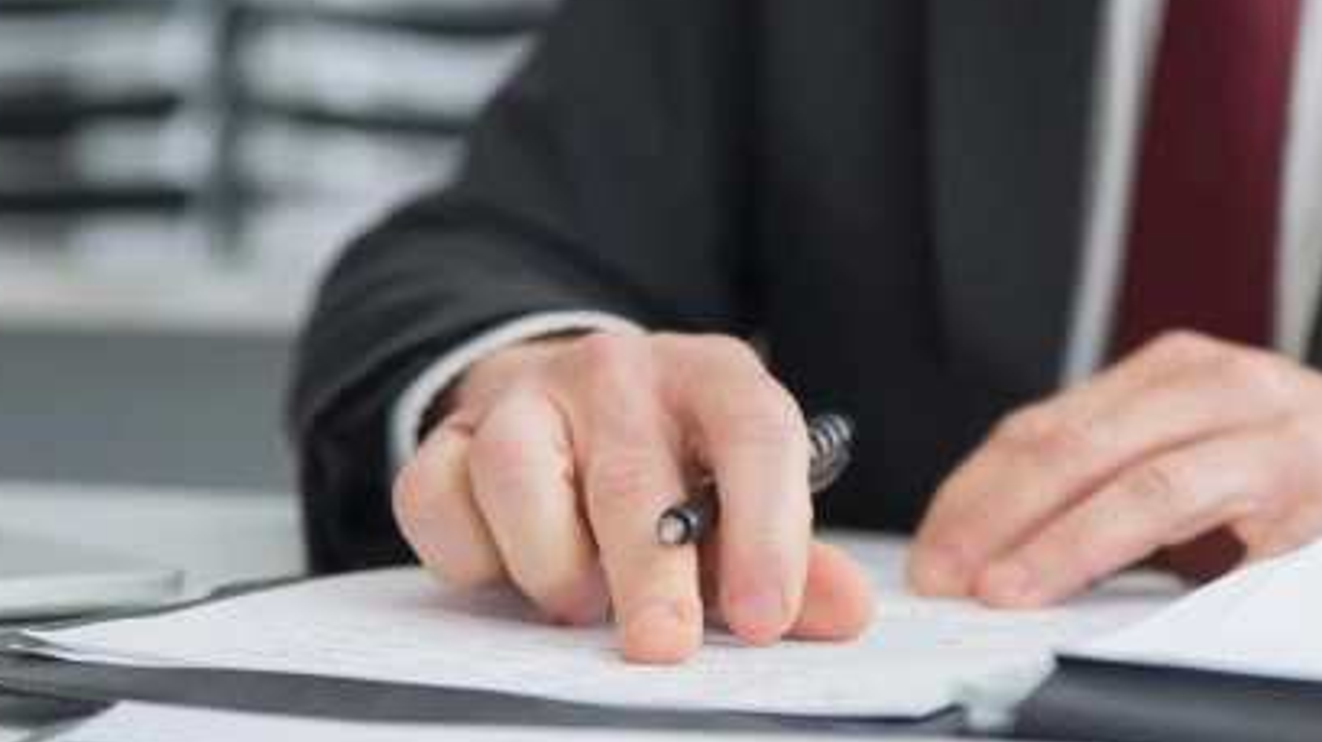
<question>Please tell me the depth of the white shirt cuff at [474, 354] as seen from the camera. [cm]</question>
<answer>Depth: 113.7 centimetres.</answer>
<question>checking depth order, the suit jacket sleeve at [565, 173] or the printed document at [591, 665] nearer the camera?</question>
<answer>The printed document.</answer>
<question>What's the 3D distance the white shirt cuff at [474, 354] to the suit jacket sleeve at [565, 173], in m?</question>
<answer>roughly 0.226 metres</answer>
